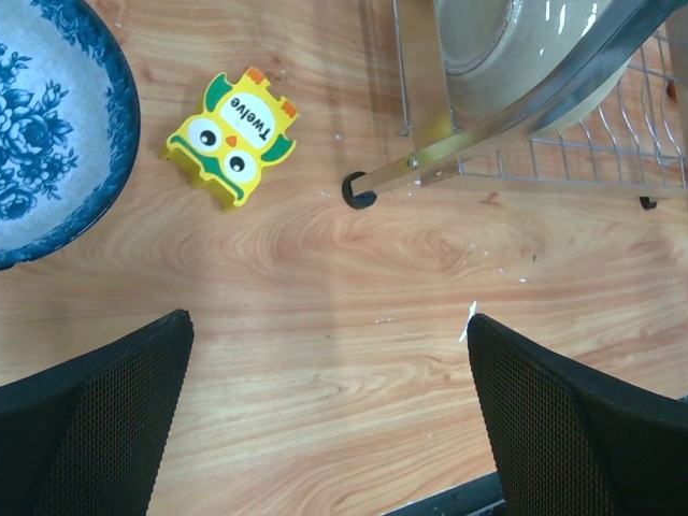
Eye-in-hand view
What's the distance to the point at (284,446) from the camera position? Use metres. 0.251 m.
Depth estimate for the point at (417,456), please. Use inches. 11.8 in.
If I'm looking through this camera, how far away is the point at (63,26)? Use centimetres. 17.6 cm.
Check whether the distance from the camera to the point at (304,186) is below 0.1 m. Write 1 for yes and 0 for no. 0
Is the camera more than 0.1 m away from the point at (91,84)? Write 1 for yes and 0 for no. 1
